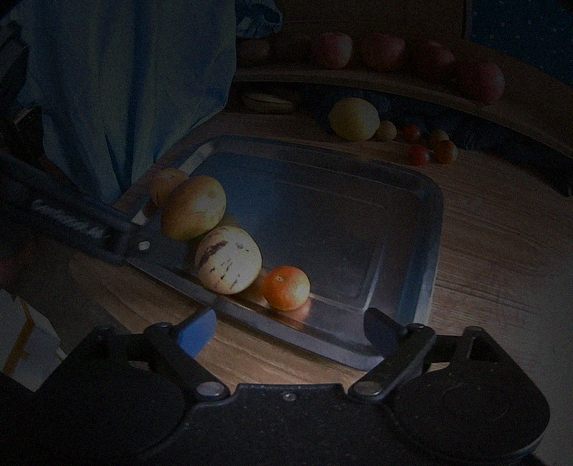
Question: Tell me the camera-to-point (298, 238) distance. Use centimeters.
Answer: around 23.2 cm

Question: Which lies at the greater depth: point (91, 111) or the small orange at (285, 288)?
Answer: point (91, 111)

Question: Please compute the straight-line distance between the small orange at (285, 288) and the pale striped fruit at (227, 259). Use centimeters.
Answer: around 4.3 cm

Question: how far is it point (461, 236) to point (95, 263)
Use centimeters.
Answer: around 38.3 cm

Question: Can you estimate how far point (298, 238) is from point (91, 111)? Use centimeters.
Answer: around 31.3 cm

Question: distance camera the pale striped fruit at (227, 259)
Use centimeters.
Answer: around 17.7 cm

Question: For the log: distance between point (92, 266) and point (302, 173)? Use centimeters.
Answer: around 26.0 cm

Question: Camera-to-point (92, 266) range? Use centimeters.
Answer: around 24.1 cm

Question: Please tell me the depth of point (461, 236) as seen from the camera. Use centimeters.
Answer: around 21.1 cm

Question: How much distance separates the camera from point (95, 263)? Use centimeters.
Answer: around 24.5 cm

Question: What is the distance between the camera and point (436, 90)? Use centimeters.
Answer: around 26.2 cm

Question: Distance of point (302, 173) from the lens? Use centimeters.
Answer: around 28.1 cm

